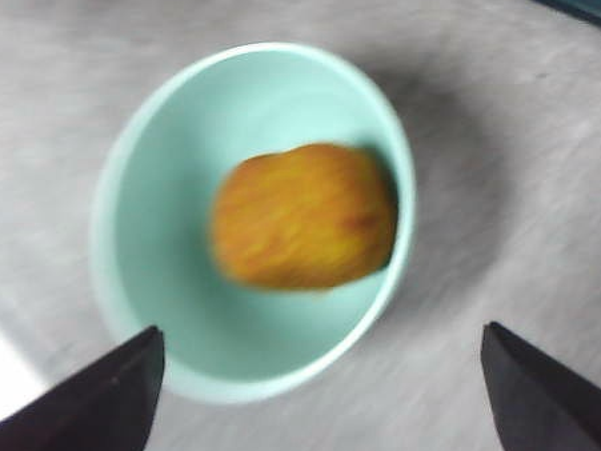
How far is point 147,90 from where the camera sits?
0.992 ft

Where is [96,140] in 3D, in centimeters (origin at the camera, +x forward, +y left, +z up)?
(31.1, 10.4, 4.3)

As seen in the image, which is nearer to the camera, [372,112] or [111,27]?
[372,112]

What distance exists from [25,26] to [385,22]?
215 millimetres

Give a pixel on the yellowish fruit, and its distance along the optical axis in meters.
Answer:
(305, 216), 0.206 meters

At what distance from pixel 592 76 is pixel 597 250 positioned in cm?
6.4

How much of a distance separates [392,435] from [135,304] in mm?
107

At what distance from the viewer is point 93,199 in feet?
1.004

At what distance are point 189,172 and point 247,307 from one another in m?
0.060

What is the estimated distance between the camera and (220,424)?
0.853 feet

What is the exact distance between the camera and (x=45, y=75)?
33.3 centimetres

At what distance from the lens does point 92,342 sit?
0.961 feet

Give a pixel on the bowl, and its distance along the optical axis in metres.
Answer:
(159, 228), 0.239 metres

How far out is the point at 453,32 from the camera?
24.1 cm

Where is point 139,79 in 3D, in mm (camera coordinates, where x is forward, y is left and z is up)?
(305, 82, 74)

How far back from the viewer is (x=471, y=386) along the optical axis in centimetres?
22.0

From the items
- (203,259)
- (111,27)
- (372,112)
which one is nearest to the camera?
(372,112)

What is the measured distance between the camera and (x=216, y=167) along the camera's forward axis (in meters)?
0.252

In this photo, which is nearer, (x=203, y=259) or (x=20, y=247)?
(x=203, y=259)
